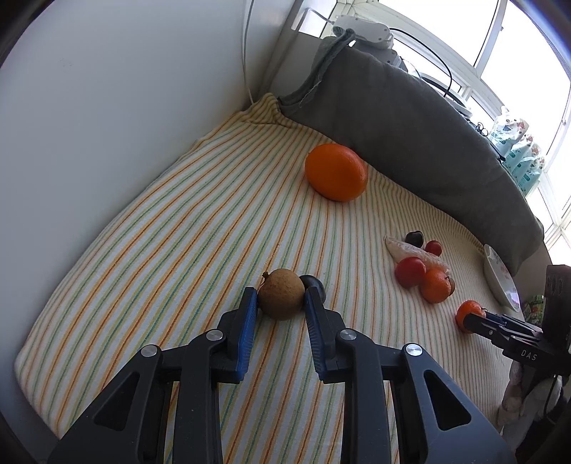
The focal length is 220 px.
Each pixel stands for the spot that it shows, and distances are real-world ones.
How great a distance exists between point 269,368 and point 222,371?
0.052m

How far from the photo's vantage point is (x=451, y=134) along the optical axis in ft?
0.845

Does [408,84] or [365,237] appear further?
[408,84]

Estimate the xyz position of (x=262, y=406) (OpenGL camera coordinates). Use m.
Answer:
(-0.010, -0.087, -0.088)

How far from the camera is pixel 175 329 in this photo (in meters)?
0.101

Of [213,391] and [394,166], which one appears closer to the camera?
[213,391]

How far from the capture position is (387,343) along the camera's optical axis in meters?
0.139

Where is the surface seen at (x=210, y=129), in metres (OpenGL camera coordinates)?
(-0.092, 0.139, -0.250)

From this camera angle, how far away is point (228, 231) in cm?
15.9

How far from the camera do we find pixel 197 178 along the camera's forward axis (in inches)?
7.22

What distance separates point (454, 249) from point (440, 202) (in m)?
0.112

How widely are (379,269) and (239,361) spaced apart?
171 millimetres

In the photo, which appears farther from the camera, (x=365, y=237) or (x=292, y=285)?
(x=365, y=237)

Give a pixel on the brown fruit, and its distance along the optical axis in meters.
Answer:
[281, 294], 0.110 meters

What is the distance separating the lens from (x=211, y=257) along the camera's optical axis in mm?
139

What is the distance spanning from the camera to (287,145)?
0.298 m

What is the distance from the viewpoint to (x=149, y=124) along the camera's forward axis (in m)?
0.132

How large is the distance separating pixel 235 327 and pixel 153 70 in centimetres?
16.7
